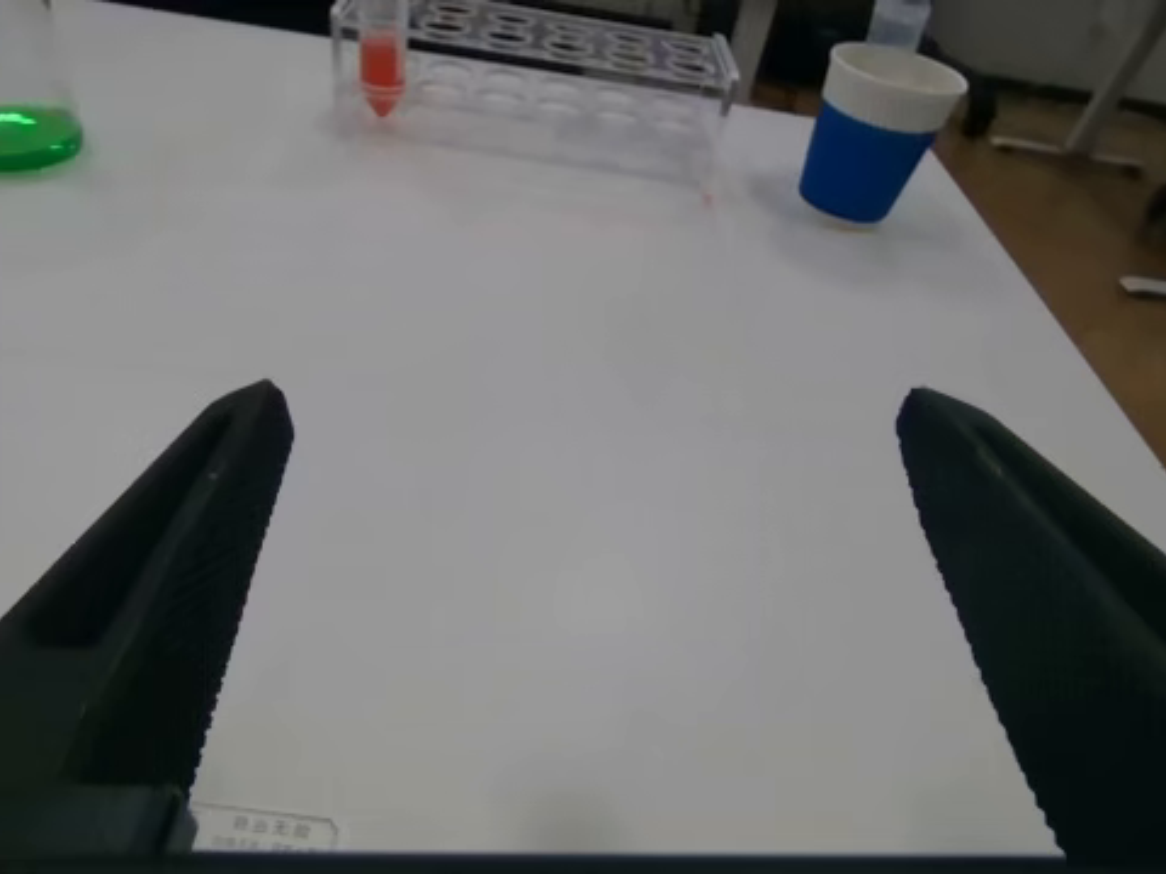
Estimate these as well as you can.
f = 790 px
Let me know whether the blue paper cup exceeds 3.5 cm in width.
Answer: yes
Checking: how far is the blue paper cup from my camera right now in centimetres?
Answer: 43.5
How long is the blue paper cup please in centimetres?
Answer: 10.1
